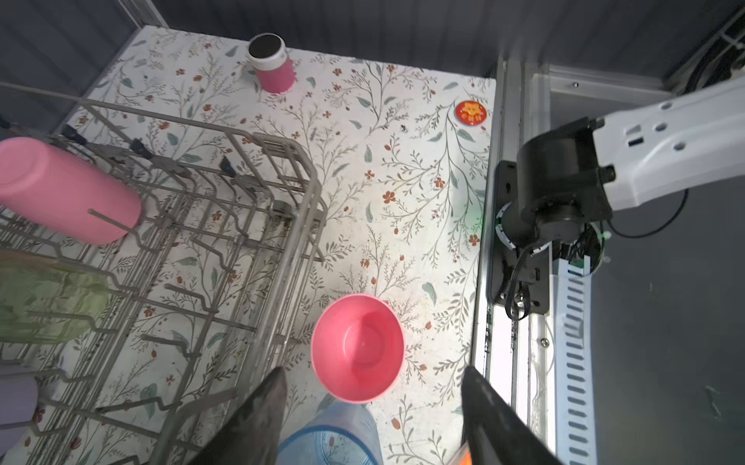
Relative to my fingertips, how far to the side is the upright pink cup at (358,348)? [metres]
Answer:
left by 0.015 m
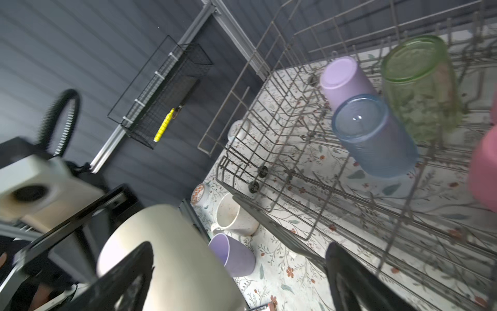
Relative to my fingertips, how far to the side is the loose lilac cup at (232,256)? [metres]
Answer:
left by 0.012 m
